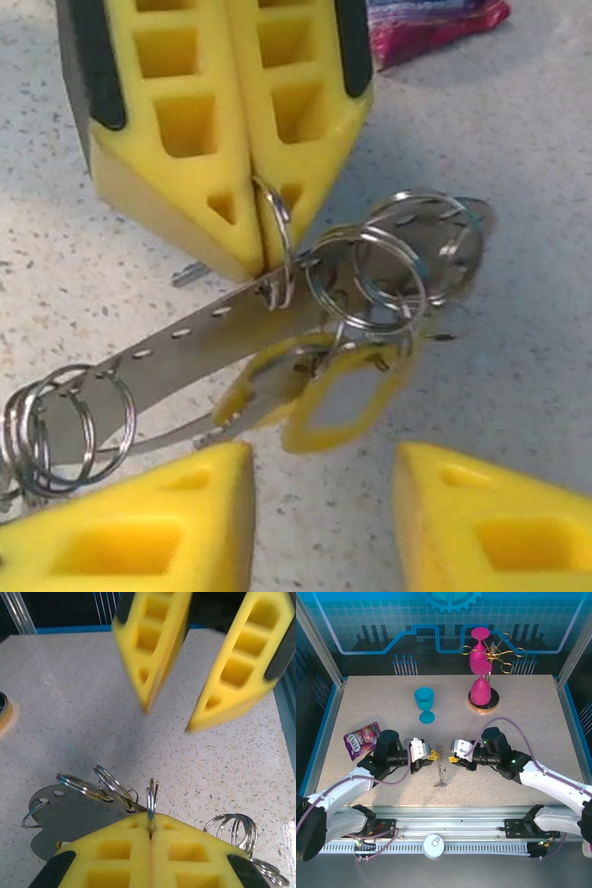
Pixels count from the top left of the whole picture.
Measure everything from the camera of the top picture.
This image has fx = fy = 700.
From the look of it, the yellow-headed key at (347, 399) is 5.7 in from the camera.
The left/right gap between the gripper fingers and the yellow-headed key at (347, 399) measures 0.2 in to the right.
